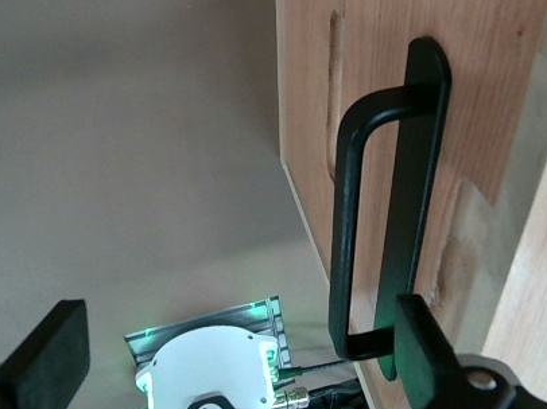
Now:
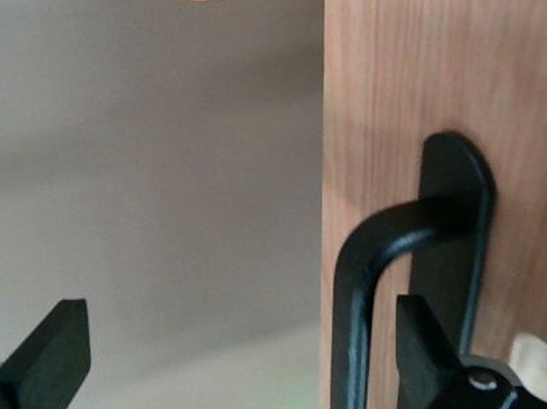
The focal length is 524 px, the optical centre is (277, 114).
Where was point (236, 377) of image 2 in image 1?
[38, 283]
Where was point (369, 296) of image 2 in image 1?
moved
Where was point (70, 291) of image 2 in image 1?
out of view
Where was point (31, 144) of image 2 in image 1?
out of view
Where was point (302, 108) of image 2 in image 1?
[34, 46]
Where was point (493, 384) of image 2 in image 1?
on the gripper
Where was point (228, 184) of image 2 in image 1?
out of view
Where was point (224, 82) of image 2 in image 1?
out of view
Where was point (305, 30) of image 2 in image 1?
out of view
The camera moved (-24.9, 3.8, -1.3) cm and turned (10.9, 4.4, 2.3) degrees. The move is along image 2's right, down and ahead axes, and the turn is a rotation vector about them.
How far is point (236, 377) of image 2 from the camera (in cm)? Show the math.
Same point in image 1: (38, 283)
Lens distortion: small
With the camera's turn undone = (38, 283) rotated by (-10.9, -4.4, -2.3) degrees = (-27, 424)
Shift in x = -27 - 236 = -263 px
Pixels from centre = -27 - 277 = -304 px
Depth = (focal length * move right - pixels from centre * move ahead) / shift = (524 * (-24.9) - (-304) * (-1.3)) / (-263) = (-13047.6 - 395.2) / (-263) = -13442.8 / (-263) = 51.1 cm
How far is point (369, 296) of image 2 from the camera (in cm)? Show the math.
Same point in image 1: it moved, so can't triangulate
Estimated depth: about 14.2 cm
